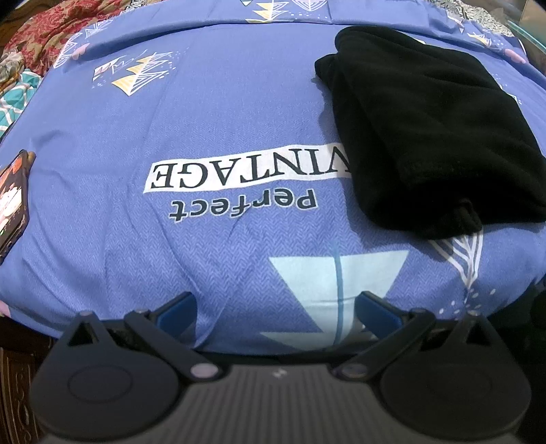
depth of the point at column 372, row 51 ... 15 cm
deeper object, the point at column 312, row 326 vs the point at column 321, row 28 ... the point at column 321, row 28
nearer the camera, the point at column 138, row 199 or the point at column 278, row 277 ... the point at column 278, row 277
Distance (the point at column 321, row 28, the point at column 138, row 199) ... 44 cm
range to the point at column 165, row 138 ... 21 cm
